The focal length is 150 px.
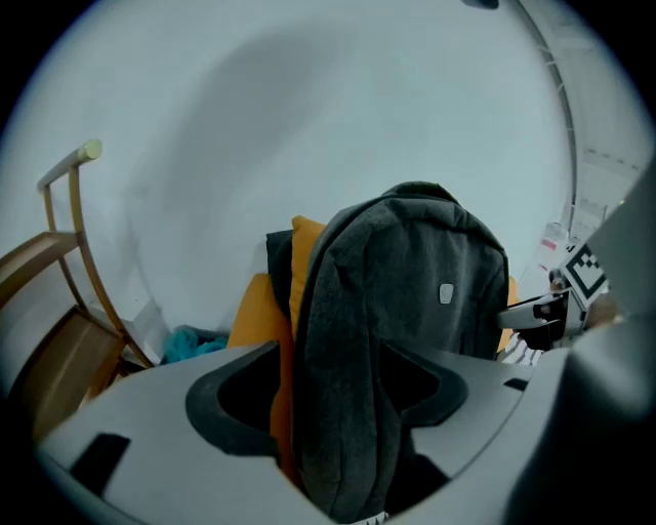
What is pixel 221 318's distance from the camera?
1.288 ft

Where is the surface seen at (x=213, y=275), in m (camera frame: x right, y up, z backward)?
(-0.294, -0.030, -0.335)

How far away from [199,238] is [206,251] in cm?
3.5

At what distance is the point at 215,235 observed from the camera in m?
0.296

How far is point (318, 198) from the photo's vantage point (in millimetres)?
315

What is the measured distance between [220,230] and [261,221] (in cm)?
9.6

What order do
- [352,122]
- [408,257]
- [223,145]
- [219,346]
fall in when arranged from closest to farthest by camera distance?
1. [408,257]
2. [223,145]
3. [352,122]
4. [219,346]

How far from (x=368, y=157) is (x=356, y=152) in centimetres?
3.0

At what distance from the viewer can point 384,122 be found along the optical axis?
0.261 metres

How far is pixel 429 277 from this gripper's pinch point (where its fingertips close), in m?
0.091

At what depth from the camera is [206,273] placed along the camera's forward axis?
1.075 feet

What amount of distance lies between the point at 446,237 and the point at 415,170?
0.305m

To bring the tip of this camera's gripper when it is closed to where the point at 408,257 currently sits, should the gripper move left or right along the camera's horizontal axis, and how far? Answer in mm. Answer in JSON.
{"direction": "right", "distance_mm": 56}

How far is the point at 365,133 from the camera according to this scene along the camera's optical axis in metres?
0.268

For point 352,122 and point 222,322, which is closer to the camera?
point 352,122

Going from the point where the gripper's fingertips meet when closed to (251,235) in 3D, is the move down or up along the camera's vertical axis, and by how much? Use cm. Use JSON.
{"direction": "up", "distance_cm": 11.5}

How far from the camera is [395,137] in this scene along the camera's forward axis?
0.923 feet

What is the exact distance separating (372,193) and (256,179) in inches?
9.91

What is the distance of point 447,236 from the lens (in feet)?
0.418

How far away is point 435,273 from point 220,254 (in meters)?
0.402

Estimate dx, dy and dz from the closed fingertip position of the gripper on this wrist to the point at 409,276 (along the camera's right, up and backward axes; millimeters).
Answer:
(58, 42, -11)

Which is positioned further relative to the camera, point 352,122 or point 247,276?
point 247,276

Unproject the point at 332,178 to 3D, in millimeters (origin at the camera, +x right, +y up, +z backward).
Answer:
(4, 178, -302)

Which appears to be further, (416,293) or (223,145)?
(223,145)

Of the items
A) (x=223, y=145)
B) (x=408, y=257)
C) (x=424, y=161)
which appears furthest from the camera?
(x=424, y=161)

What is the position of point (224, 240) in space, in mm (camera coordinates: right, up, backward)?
(-238, 51, -307)

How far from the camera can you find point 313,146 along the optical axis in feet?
0.863
